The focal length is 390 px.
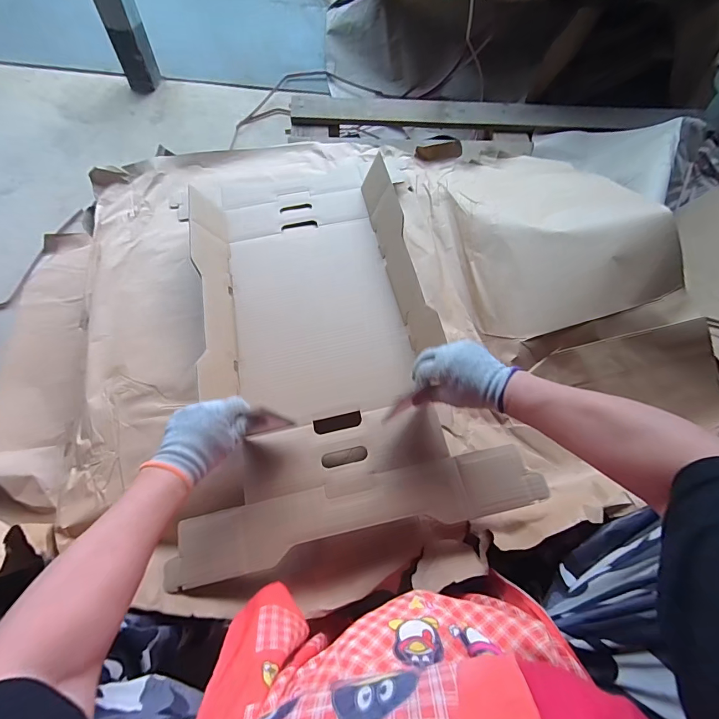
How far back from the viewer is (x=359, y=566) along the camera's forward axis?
0.55m

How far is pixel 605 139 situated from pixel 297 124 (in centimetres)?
74.8

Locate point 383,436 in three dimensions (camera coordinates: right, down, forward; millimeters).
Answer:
(32, 106, 532)

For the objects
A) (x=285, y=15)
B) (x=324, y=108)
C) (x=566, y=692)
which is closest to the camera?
(x=566, y=692)

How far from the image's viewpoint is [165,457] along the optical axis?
40.3 cm

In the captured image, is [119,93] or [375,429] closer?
[375,429]

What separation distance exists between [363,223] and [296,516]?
0.52 metres

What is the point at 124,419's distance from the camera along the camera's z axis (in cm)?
59.1

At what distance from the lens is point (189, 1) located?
4.353 ft

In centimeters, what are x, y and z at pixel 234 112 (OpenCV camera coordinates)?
(-38.3, -75.3, 117.9)

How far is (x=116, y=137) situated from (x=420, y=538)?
4.420 feet

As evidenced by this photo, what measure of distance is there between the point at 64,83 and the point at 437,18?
1.17 metres

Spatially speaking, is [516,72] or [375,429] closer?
[375,429]

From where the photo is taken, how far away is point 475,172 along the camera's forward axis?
0.85 m

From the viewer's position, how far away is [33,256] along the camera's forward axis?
3.075 feet

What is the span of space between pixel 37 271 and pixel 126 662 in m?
0.91

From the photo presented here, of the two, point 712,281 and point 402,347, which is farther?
point 712,281

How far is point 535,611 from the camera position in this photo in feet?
1.25

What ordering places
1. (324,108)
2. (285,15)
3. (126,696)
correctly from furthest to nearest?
(285,15), (324,108), (126,696)

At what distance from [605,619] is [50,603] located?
1.448ft

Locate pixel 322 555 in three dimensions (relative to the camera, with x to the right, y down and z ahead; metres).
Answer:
(-0.054, 0.282, 0.555)

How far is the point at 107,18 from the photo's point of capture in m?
1.05

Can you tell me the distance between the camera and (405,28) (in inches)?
46.44
